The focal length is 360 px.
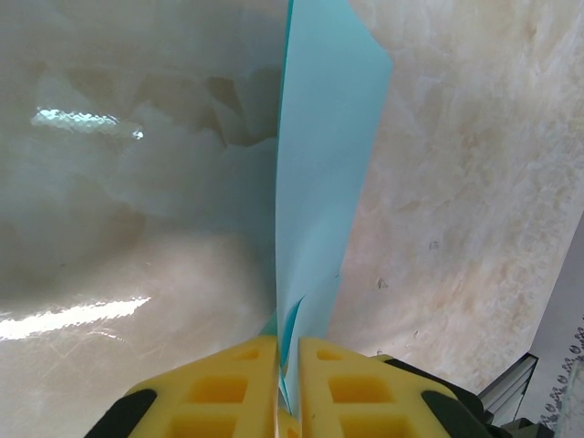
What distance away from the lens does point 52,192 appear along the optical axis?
0.09m

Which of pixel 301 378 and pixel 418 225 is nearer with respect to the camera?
pixel 301 378

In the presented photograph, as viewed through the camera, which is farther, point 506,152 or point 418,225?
point 506,152

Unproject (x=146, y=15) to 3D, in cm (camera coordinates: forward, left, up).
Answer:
(9.0, 3.5, 5.2)

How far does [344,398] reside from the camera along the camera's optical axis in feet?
0.23

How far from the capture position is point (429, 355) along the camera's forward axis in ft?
0.95

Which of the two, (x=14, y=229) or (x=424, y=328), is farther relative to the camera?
(x=424, y=328)

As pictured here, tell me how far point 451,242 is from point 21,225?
243mm

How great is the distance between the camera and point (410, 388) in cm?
6.4

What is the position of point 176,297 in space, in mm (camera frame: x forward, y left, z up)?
(121, 37, -26)

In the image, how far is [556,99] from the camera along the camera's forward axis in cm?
30.1

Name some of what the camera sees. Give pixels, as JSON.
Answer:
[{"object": "folded paper", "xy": [319, 164]}]

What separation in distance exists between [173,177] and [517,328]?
0.52 m

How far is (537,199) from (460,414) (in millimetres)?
370

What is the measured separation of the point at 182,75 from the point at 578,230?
67.5cm

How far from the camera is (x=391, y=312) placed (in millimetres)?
223

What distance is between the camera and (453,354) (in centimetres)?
33.0

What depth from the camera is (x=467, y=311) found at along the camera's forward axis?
316mm
